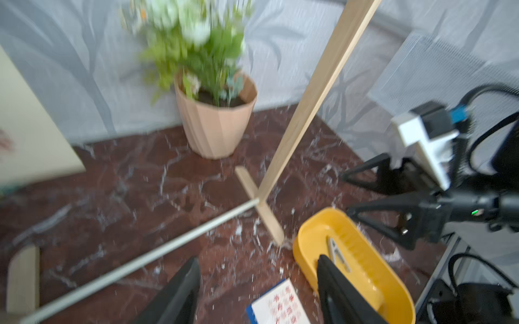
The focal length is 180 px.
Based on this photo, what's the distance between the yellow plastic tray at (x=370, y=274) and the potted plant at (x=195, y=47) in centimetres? The potted plant at (x=195, y=47) lies at a distance from the yellow plastic tray at (x=370, y=274) of about 58.1 centimeters.
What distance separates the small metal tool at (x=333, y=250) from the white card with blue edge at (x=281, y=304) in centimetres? Measured in 3D, the distance from the small metal tool at (x=333, y=250) to the white card with blue edge at (x=281, y=304) is 17.2 centimeters.
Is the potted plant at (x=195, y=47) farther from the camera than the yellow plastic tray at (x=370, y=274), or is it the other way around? Given the potted plant at (x=195, y=47) and the yellow plastic tray at (x=370, y=274), the farther one from the lens is the yellow plastic tray.
